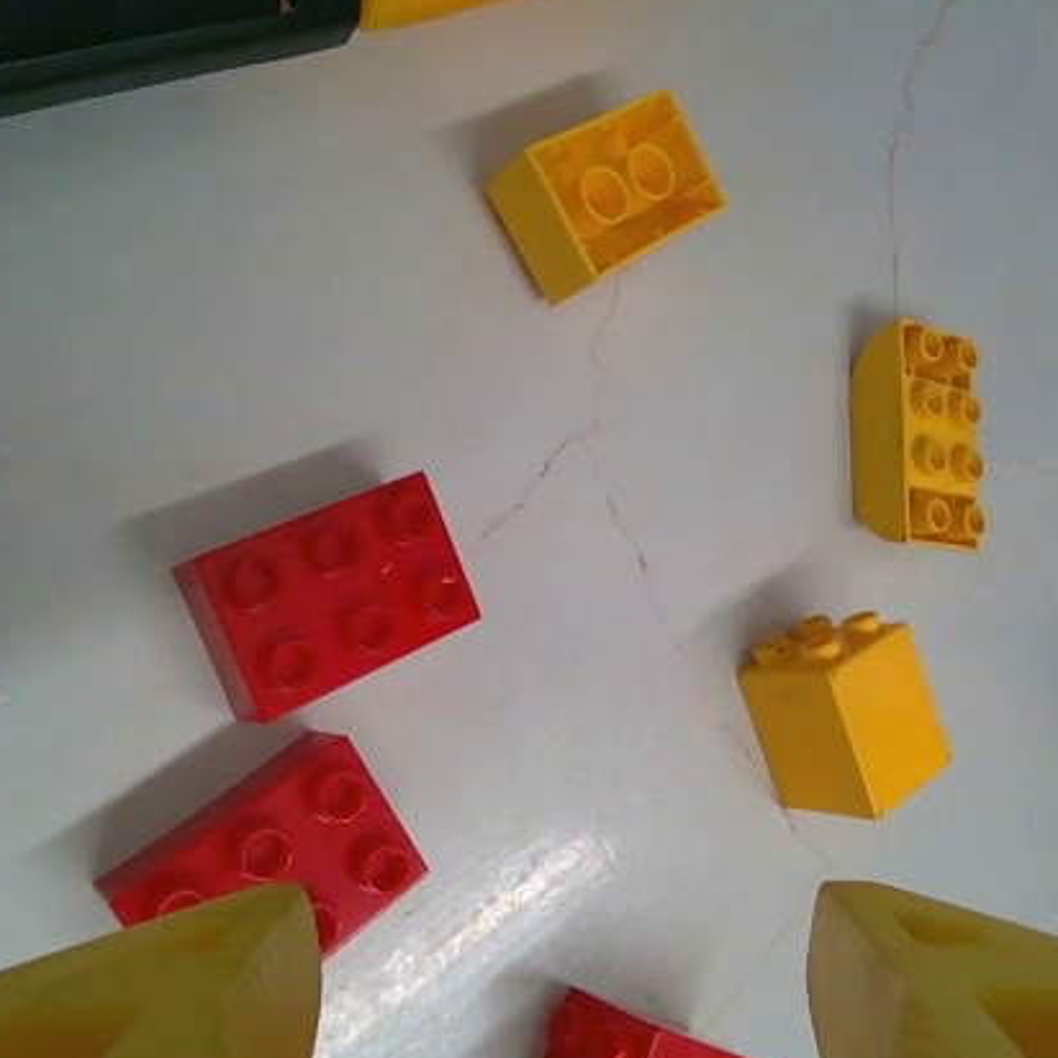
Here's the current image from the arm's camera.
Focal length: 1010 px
The distance between the lens and the yellow lego at (x=604, y=191) is 230 millimeters.
The real-world width of the yellow lego at (x=604, y=191) is close to 31 millimeters.
The glossy red brick at (x=329, y=594) has a width of 31 millimeters.
By my estimate, the glossy red brick at (x=329, y=594) is 185 millimeters from the camera.
